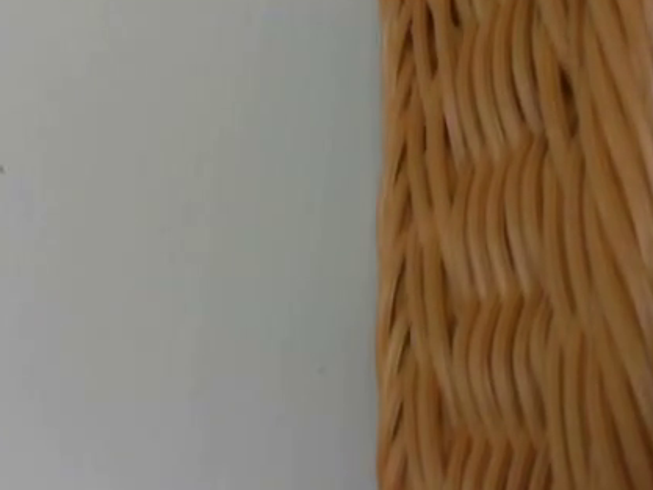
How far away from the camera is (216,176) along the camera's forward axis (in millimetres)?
207

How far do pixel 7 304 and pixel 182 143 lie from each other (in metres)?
0.050

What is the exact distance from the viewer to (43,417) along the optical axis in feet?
0.609

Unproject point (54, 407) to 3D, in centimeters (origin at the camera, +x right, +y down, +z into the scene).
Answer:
(-5.4, 3.2, 18.7)

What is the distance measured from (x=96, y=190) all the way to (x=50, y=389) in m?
0.041

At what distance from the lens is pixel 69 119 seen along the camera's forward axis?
0.192m

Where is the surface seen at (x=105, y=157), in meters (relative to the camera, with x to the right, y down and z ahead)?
(-0.045, -0.018, 0.197)

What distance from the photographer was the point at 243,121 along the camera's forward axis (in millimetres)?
210

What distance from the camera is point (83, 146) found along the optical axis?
194mm

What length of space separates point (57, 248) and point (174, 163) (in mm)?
31

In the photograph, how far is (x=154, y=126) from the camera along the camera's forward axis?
0.663 feet

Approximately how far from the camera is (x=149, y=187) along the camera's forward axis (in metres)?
0.201

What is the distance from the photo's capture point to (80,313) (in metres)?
0.191

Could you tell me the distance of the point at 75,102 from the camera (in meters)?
0.194

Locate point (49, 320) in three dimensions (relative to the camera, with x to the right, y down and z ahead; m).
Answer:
(-0.055, 0.015, 0.188)
